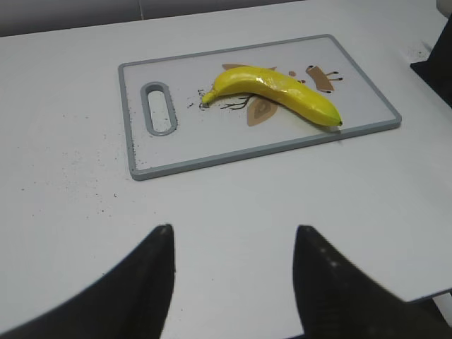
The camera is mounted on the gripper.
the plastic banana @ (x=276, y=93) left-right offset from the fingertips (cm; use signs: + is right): 6.1
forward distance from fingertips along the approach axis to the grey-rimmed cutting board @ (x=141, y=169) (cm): 29.0
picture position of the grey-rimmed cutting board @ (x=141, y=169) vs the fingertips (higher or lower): higher
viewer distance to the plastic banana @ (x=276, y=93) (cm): 46.8
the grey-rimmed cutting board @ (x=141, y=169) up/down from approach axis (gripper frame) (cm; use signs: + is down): 8.7
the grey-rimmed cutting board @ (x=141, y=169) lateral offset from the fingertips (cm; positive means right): -11.0
